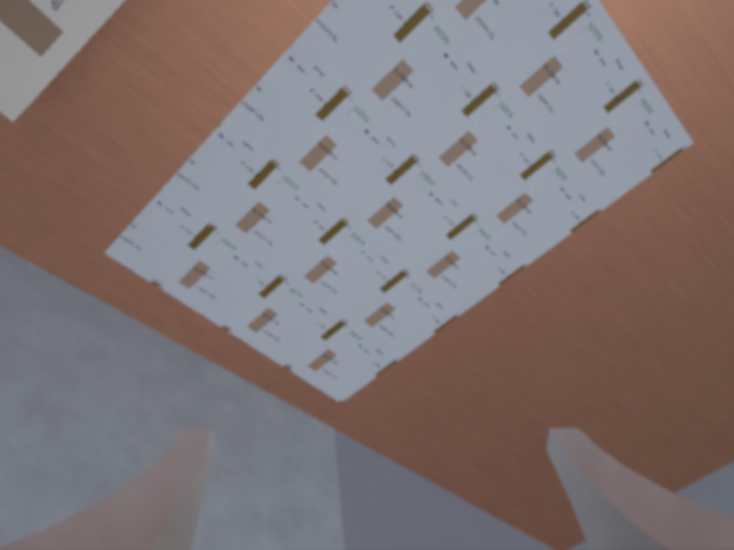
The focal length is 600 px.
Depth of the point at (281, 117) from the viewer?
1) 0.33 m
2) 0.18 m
1

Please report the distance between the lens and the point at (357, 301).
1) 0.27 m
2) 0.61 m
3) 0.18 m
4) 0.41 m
4

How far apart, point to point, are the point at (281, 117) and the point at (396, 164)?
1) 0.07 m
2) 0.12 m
1

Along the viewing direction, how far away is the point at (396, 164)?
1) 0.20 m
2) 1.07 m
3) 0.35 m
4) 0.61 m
3

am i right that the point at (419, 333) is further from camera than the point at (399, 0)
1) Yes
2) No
1

